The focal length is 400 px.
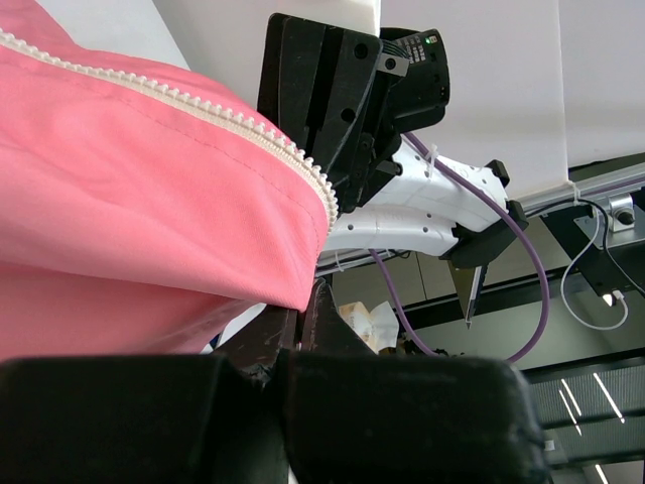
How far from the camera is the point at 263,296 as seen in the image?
0.107 meters

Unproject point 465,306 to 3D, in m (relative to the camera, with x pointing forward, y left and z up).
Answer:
(0.840, -0.303, -0.129)

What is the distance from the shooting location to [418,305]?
146.29 inches

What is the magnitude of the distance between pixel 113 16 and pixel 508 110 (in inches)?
23.83

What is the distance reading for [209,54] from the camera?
25.96 inches

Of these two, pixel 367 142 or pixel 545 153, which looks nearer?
pixel 367 142

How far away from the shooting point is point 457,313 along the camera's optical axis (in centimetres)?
375.0

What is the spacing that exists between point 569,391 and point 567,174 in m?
4.193

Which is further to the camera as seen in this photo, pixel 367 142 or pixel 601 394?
pixel 601 394

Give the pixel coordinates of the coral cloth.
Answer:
[142,232]

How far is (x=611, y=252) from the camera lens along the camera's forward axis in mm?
681

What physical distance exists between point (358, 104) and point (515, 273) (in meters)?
3.681

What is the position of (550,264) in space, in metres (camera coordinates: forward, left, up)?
(3.359, -1.951, -0.164)

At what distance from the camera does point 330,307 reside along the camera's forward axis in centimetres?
11.4

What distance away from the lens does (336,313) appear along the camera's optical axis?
0.110 metres

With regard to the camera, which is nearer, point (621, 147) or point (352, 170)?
point (352, 170)

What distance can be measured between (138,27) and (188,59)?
138 millimetres

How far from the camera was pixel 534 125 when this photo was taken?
0.682m
